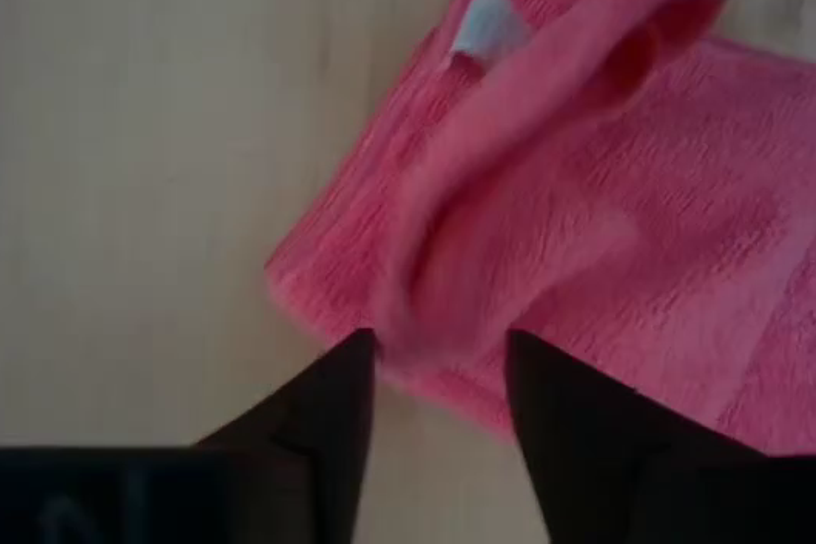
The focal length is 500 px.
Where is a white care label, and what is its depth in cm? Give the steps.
Location: (494, 30)
Opposite edges: (462, 18), (522, 42)
Size in pixels = √((522 − 462)² + (42 − 18)²) = 65 px
Real size ≈ 1.8 cm
Distance from the camera = focal length × real size / size in pixels = 500 × 1.8 / 65 = 13.8 cm
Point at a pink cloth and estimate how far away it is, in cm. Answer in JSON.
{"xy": [576, 198], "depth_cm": 14.5}
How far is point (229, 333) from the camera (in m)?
0.129
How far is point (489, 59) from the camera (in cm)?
13.8
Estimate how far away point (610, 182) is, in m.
0.149
